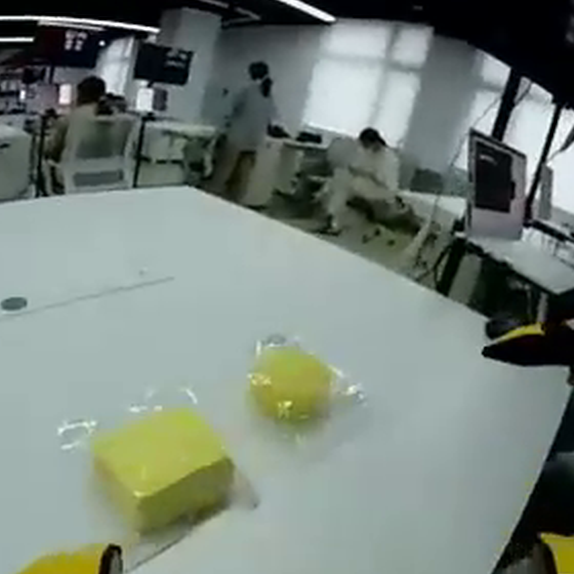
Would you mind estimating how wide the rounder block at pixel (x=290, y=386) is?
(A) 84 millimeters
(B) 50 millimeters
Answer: A
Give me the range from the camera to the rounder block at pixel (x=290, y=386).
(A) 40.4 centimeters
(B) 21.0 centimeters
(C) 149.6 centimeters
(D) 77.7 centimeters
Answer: A
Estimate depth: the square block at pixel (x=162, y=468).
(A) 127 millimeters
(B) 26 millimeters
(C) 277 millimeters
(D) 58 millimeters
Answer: C
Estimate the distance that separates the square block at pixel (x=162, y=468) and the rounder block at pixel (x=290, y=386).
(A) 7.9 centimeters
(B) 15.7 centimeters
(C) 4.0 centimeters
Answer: B
